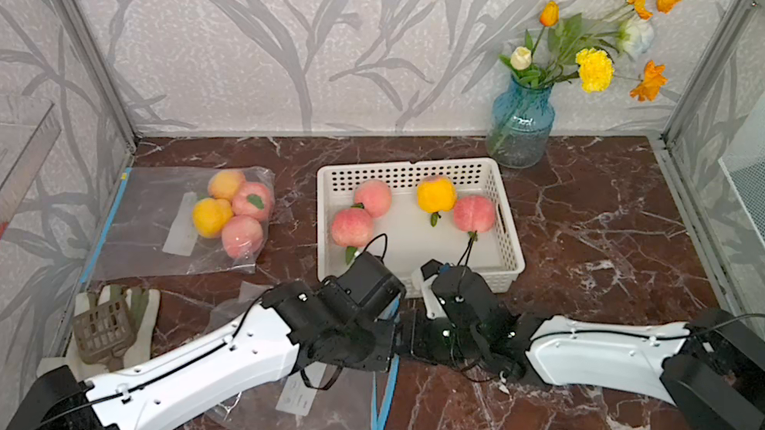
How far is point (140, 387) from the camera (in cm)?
45.7
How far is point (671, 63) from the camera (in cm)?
114.2
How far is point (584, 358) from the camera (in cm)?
57.7
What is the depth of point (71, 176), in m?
1.065
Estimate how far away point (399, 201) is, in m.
1.113
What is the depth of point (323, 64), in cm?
114.0
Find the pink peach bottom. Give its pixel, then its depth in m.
(252, 198), 1.044 m
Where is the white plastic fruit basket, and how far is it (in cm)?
(407, 215), 110.3 cm
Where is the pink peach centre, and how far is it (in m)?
(349, 227), 1.000 m
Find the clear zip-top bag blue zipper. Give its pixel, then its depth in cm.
(164, 220), 108.7 cm
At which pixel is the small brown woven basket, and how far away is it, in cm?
(104, 335), 91.7 cm
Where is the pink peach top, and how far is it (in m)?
(375, 198), 1.055 m
